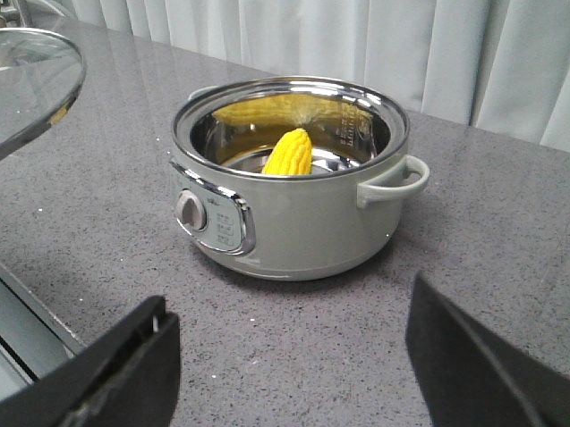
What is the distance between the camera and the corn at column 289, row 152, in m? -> It's about 0.478 meters away.
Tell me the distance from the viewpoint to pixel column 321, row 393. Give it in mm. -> I'd estimate 352 millimeters.
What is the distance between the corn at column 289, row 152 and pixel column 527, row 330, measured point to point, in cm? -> They're about 28.2 centimeters apart.
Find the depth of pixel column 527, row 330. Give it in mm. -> Pixel column 527, row 330 sits about 399 millimeters away.
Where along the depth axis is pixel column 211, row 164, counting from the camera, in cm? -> About 37.5 centimeters from the camera.
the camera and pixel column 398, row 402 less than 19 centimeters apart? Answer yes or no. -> No.
